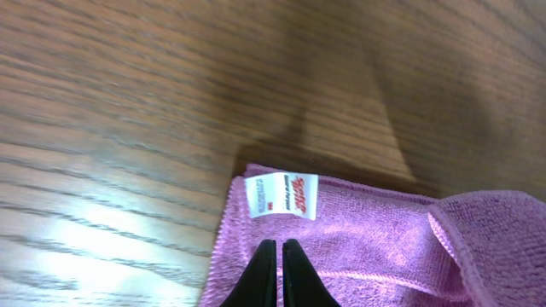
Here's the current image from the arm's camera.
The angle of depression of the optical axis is 73°.
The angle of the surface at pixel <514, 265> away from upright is 53°.
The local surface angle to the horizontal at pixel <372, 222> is 7°.
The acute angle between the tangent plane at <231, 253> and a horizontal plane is 31°.
